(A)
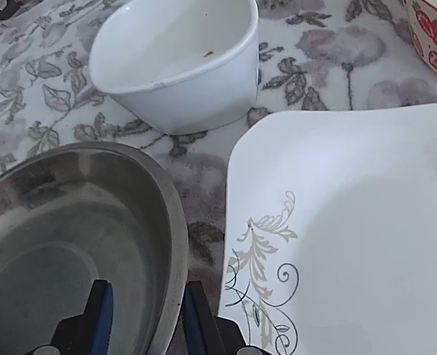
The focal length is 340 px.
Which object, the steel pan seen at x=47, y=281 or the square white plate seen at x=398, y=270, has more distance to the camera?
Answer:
The steel pan
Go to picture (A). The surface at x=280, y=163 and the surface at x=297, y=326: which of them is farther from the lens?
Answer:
The surface at x=280, y=163
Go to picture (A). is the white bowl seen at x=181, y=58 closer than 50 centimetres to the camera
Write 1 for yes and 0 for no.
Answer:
1
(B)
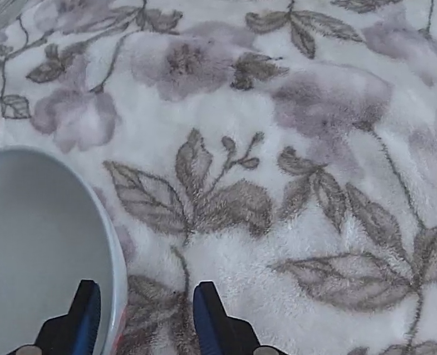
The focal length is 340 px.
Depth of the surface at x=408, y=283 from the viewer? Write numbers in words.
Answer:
Thirteen centimetres
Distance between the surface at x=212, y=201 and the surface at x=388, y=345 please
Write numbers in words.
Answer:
Ten centimetres
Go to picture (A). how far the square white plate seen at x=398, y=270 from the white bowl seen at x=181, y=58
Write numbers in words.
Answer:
Twenty-two centimetres
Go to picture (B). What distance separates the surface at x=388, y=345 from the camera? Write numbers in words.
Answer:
Twelve centimetres
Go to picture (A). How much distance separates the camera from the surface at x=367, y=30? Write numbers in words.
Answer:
Twenty-three centimetres
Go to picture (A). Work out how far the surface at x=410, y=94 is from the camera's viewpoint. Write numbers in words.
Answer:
Twenty centimetres
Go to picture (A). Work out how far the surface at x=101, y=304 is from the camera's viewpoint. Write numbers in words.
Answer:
Nine centimetres
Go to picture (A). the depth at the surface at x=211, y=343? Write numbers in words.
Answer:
Eight centimetres
